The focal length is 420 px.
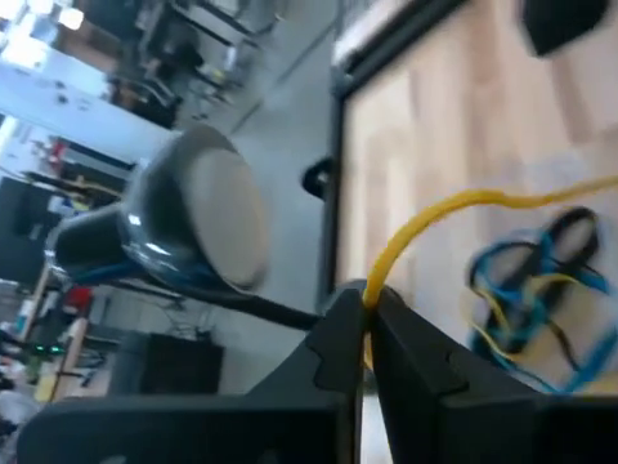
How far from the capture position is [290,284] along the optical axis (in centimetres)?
235.1

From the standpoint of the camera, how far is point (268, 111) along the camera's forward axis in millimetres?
3495

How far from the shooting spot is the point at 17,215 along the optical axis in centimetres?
273.8

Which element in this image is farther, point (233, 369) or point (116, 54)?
point (116, 54)

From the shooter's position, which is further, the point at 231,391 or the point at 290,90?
the point at 290,90

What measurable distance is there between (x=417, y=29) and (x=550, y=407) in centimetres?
63.1

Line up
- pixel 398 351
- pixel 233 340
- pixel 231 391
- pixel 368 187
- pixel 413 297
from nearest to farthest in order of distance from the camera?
pixel 398 351
pixel 413 297
pixel 368 187
pixel 231 391
pixel 233 340

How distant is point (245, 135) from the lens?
3774mm

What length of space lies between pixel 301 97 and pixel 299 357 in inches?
123.29

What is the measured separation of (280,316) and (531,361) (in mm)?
243

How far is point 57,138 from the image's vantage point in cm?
440.6

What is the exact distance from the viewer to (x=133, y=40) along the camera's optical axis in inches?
169.56

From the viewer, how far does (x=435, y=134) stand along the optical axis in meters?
0.49

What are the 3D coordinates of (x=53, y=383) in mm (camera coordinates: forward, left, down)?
(2422, 1455, 864)

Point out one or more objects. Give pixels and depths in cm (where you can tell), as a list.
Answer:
- bin [558,258]: 31.5 cm
- yellow rubber band [470,199]

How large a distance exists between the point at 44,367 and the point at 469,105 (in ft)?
9.81

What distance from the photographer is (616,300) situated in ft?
0.91

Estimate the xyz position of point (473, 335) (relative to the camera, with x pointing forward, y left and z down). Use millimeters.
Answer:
(334, -135, 85)
